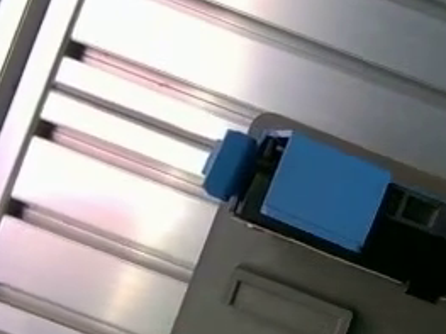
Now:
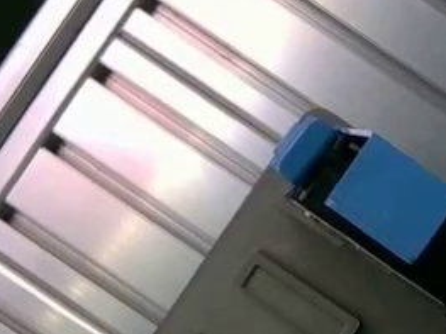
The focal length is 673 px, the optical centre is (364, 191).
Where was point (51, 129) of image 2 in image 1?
[10, 194]
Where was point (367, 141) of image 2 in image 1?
[288, 141]
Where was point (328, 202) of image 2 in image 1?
[263, 209]
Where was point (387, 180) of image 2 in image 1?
[317, 175]
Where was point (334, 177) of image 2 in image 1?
[267, 183]
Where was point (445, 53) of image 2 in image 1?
[377, 30]
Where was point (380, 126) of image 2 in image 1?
[330, 116]
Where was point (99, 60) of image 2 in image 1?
[39, 116]
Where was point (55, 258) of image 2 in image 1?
[44, 319]
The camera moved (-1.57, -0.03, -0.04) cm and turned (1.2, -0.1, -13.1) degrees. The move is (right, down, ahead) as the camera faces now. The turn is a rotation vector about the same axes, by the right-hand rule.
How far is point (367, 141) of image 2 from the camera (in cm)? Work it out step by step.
In image 1: (288, 141)
Lens distortion: small
Corrected for the turn = (288, 141) rotated by (-1.2, 0.1, 13.1) degrees = (301, 139)
Parallax in x = 301 - 367 = -66 px
Pixels from centre = 301 - 364 = -63 px
Depth = (focal length * move right - pixels from centre * move ahead) / parallax = (673 * (-1.57) - (-63) * (-0.04)) / (-66) = (-1056.61 - 2.52) / (-66) = -1059.13 / (-66) = 16.0 cm
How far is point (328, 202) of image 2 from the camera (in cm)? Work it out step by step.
In image 1: (263, 209)
Lens distortion: small
Corrected for the turn = (263, 209) rotated by (-1.2, 0.1, 13.1) degrees = (261, 200)
Parallax in x = 261 - 328 = -67 px
Pixels from centre = 261 - 364 = -103 px
Depth = (focal length * move right - pixels from centre * move ahead) / parallax = (673 * (-1.57) - (-103) * (-0.04)) / (-67) = (-1056.61 - 4.12) / (-67) = -1060.73 / (-67) = 15.8 cm
